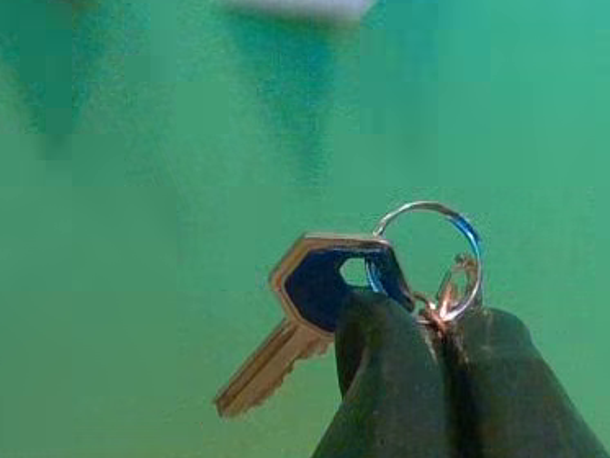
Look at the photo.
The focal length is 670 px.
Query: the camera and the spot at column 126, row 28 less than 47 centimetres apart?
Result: yep
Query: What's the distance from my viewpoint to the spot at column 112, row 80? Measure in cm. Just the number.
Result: 23.1
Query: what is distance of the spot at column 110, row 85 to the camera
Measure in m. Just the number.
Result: 0.232
